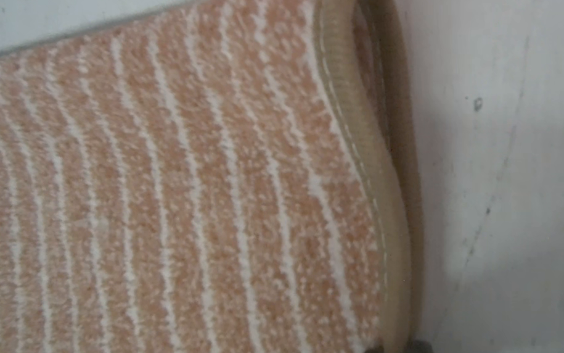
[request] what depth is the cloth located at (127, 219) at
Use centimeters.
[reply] I'd estimate 12.4 centimeters.
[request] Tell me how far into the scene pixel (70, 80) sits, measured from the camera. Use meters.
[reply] 0.124 meters.
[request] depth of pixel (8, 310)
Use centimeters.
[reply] Roughly 15.5 centimeters.
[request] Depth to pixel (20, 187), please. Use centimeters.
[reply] 14.6 centimeters, roughly.
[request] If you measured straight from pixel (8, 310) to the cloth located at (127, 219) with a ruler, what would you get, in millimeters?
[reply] That's roughly 61 millimeters.
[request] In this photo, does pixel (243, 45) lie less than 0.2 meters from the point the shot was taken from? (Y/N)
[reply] Y
